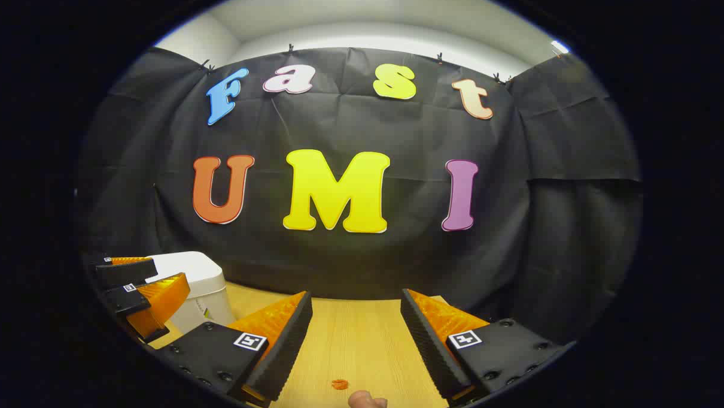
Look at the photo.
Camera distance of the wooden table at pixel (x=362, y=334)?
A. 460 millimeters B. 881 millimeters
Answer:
A. 460 millimeters
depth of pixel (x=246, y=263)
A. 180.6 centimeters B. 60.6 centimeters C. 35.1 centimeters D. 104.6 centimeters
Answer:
B. 60.6 centimeters
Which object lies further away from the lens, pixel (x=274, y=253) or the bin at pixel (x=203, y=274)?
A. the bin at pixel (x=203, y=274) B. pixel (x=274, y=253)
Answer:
B. pixel (x=274, y=253)
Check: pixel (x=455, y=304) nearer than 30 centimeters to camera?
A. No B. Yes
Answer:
A. No
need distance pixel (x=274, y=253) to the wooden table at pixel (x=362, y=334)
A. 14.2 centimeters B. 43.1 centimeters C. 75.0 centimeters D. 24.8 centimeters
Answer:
B. 43.1 centimeters
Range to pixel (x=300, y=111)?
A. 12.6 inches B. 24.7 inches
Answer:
B. 24.7 inches
